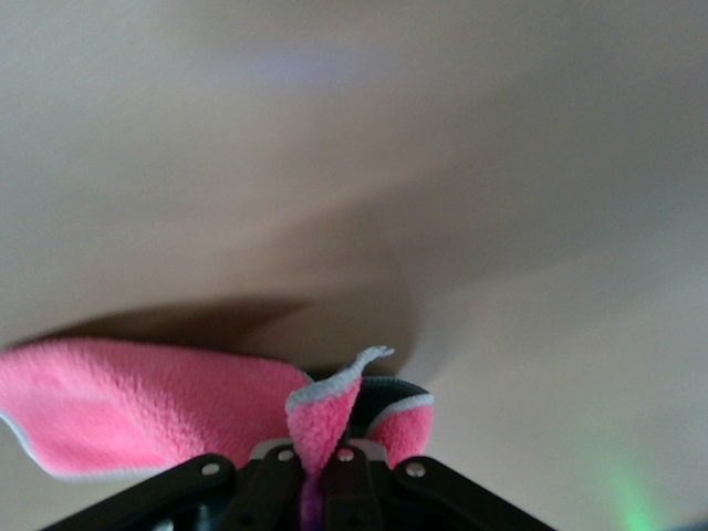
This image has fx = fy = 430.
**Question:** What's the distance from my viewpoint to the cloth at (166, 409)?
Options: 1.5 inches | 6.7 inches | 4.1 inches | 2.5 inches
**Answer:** 6.7 inches

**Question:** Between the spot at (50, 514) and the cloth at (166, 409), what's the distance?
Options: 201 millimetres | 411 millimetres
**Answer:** 201 millimetres

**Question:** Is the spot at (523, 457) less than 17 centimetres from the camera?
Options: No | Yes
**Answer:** No

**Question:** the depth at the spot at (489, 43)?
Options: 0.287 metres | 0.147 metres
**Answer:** 0.147 metres

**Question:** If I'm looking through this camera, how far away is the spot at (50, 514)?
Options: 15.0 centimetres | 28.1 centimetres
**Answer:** 28.1 centimetres

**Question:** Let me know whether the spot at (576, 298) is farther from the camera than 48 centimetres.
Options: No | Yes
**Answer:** No

